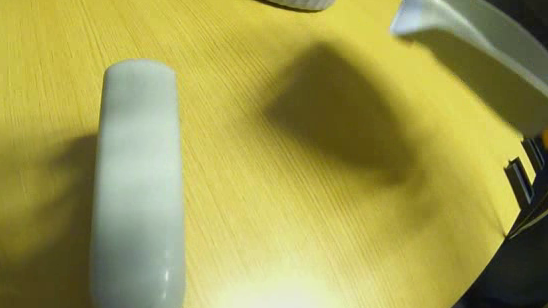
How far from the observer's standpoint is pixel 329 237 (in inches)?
9.35

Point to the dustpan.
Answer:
[485,57]

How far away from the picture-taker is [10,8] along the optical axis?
236 mm

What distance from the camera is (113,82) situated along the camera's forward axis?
11.9 centimetres

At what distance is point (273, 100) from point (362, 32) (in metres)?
0.240

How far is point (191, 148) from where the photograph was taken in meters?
0.228

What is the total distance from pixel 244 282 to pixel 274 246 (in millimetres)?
35

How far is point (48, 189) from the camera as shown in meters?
0.170

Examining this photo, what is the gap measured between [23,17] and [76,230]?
0.274m

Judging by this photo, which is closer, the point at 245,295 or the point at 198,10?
the point at 245,295

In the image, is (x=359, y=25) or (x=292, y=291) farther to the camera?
(x=359, y=25)

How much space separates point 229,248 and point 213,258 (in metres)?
0.013

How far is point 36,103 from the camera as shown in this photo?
197 mm

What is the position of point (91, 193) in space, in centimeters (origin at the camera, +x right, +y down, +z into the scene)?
(-11.7, 3.0, 18.2)

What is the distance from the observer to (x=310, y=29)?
1.225 feet

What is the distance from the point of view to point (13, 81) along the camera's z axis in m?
0.197

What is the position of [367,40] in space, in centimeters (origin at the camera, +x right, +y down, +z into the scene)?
(14.6, -17.1, 41.3)

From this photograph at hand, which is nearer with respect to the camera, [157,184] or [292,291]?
[157,184]

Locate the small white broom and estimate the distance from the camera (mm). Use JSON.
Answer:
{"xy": [136, 201], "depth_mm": 99}
